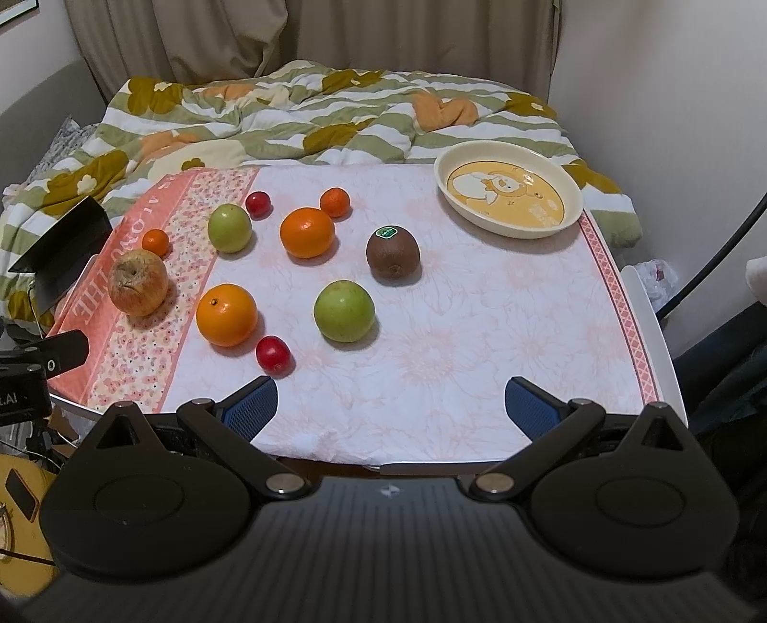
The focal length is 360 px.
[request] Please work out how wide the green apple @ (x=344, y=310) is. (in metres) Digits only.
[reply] 0.052
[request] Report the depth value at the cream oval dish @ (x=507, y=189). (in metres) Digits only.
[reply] 0.455
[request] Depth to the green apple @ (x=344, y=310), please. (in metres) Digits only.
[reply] 0.294
